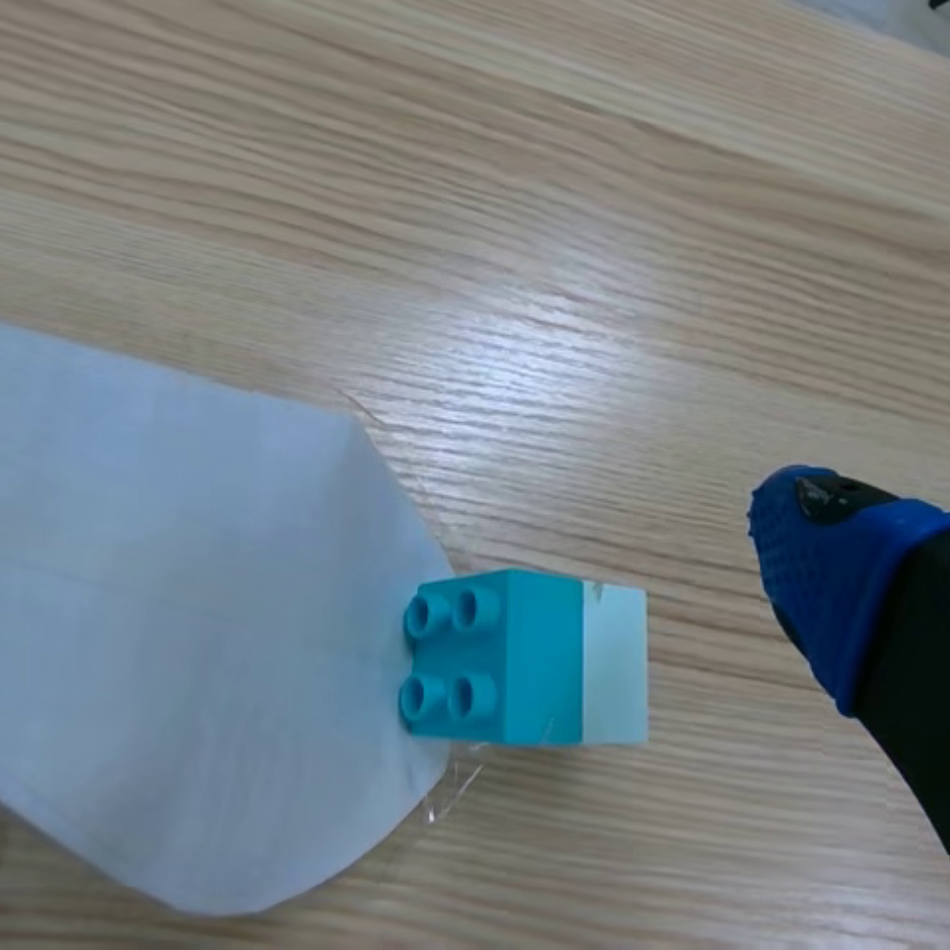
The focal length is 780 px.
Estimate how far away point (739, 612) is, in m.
0.211
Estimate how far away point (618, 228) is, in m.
0.236
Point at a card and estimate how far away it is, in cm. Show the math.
Pixel: (113, 596)
Opposite edges: (77, 854), (199, 379)
Apparent size = √((199 − 77)² + (854 − 379)²) = 490 px
Physical size ≈ 10.1 cm
Depth = focal length × physical size / apparent size = 780 × 10.1 / 490 = 16.1 cm
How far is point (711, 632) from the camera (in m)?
0.207
